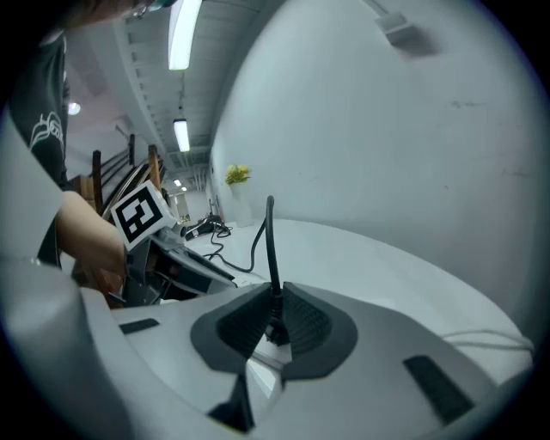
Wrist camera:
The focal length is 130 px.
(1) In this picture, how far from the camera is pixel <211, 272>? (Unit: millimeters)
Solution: 161 mm
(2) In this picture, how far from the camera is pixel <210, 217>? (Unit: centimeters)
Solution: 72.2 cm
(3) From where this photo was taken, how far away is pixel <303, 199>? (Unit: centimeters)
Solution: 58.1 cm
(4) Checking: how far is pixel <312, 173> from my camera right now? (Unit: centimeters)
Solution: 50.2 cm
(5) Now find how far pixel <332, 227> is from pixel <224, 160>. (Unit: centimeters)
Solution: 187.8 cm
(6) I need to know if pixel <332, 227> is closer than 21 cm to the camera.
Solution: nope
